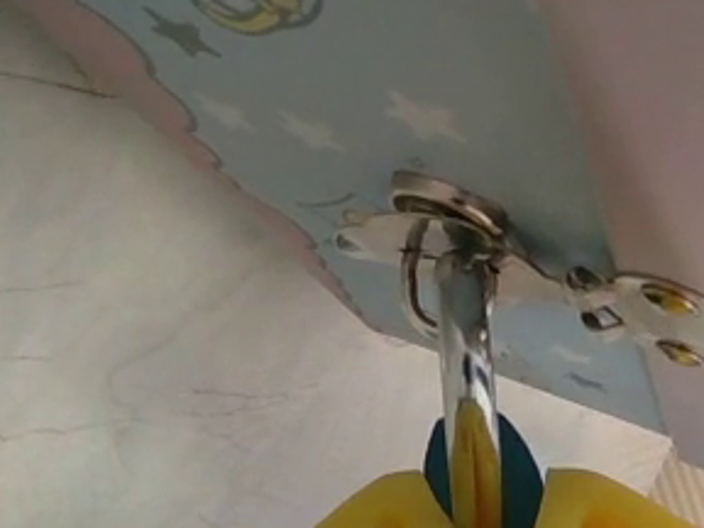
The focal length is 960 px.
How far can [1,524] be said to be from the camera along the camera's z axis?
152 millimetres

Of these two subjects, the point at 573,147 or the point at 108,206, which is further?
the point at 108,206

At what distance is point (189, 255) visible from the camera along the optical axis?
0.16 metres

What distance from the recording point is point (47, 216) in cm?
13.2

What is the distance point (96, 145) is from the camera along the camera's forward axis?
13.3 centimetres

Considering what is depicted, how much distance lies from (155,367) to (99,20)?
73mm

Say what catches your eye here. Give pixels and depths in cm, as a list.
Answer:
- hasp (573, 270): 10.7 cm
- shackle (465, 321): 9.3 cm

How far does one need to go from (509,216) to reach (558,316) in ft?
0.12

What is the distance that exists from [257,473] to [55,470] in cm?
5.6

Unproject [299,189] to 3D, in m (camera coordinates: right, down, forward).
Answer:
(-0.007, -0.010, 0.129)

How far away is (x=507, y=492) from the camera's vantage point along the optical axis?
3.31 inches

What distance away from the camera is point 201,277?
162mm

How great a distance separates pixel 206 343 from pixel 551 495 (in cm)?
9.5

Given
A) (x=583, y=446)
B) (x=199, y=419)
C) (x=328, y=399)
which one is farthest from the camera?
(x=583, y=446)

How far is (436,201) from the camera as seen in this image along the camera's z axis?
0.336 feet

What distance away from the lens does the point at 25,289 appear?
135mm

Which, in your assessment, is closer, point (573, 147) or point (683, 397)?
point (573, 147)

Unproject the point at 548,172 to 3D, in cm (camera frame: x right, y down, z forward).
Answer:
(1.8, -0.8, 8.7)
